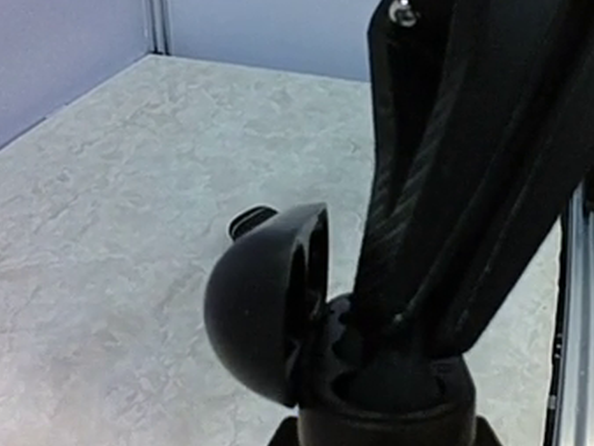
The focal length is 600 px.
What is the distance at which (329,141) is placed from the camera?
736 mm

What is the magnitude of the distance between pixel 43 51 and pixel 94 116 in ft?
0.422

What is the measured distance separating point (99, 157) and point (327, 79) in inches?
14.37

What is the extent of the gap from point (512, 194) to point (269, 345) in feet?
0.117

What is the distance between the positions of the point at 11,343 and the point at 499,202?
49.9 cm

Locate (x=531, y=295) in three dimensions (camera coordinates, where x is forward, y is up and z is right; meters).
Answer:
(0.500, -0.069, 0.205)

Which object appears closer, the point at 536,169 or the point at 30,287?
the point at 536,169

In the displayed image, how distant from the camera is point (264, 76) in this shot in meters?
0.909

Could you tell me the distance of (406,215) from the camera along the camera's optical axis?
0.248 feet

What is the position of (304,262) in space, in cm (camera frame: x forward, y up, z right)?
(8.1, -0.5, 0.1)

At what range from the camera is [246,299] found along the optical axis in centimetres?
7.4

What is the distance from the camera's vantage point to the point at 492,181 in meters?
0.074

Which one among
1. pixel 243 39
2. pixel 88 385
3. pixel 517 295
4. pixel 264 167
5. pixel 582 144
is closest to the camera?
pixel 582 144

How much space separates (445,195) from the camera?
7.3 cm

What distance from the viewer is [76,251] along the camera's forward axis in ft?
1.890

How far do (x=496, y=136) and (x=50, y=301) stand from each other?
521 mm

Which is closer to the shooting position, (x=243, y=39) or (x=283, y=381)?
(x=283, y=381)

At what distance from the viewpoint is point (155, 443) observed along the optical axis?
0.402 metres

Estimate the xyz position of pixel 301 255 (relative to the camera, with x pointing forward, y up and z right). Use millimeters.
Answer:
(80, -4, 1)

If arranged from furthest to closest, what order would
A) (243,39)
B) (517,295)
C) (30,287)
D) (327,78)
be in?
(243,39), (327,78), (30,287), (517,295)

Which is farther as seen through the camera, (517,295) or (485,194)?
(517,295)

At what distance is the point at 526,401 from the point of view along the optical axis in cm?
41.0

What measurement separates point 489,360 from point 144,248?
0.335 meters
